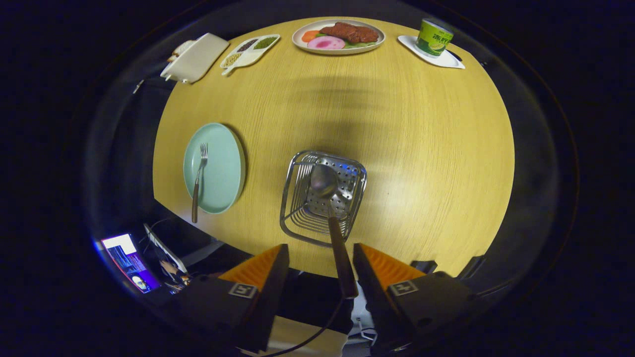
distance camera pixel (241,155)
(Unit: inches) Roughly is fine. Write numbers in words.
ten inches

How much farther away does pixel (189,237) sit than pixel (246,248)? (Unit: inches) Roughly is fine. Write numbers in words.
thirty inches

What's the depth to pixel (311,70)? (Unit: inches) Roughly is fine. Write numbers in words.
nine inches

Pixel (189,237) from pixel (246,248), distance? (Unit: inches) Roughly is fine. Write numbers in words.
fifty-three inches

